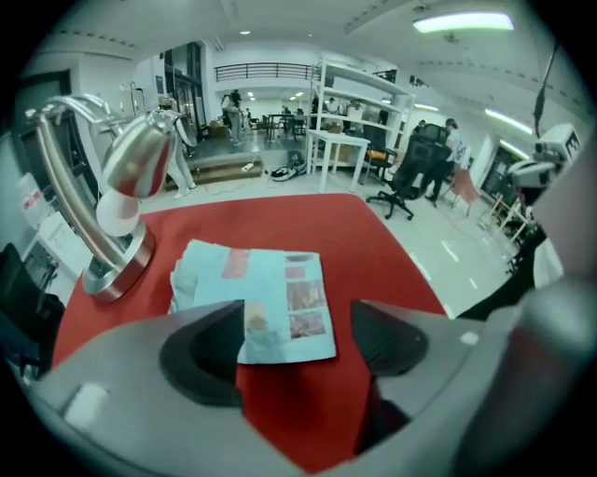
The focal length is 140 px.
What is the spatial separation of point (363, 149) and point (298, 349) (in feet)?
6.665

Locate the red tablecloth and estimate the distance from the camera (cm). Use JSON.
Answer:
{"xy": [309, 223], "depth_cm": 21.0}

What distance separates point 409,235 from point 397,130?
2673 mm

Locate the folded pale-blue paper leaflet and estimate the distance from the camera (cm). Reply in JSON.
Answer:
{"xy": [256, 298], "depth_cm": 11.6}

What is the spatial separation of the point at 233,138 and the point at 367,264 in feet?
13.271

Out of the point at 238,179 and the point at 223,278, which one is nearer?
the point at 223,278

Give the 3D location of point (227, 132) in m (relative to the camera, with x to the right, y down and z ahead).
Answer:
(-2.855, -3.906, 4.447)

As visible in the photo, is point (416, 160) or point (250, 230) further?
point (416, 160)

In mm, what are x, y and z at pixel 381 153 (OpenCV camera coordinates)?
(1360, -1322, 1967)

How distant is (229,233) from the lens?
18.7cm

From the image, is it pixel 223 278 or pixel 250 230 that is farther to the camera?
pixel 250 230

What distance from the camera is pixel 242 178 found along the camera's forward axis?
214.3cm

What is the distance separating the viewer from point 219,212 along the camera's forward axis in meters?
0.219

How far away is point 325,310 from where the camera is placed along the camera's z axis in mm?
114

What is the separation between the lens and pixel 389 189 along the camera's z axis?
87.59 inches

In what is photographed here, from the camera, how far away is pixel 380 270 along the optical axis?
15.4cm

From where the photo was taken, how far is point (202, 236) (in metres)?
0.179

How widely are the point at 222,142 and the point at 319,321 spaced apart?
4.929m

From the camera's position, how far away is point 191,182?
1.834 metres
